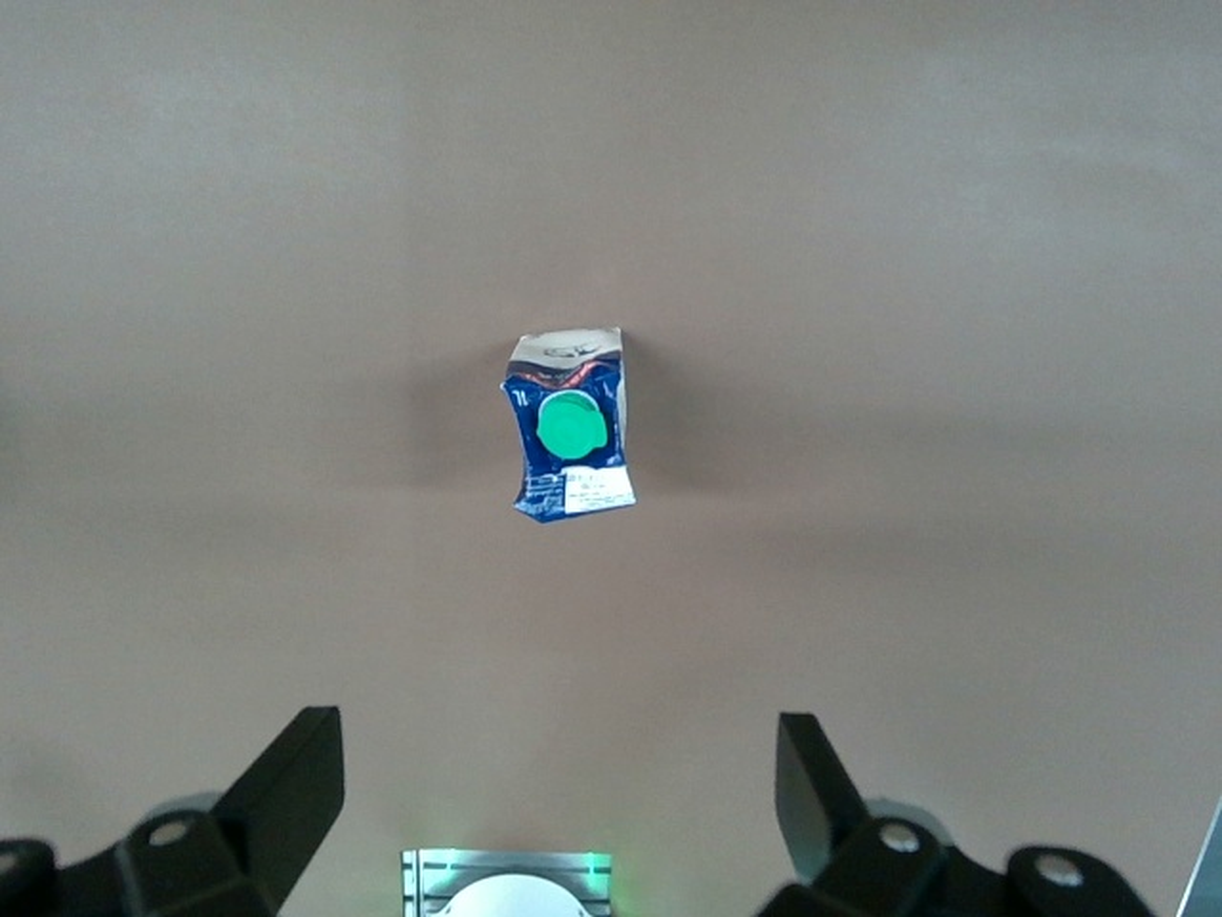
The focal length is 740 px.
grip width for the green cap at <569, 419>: 33 mm
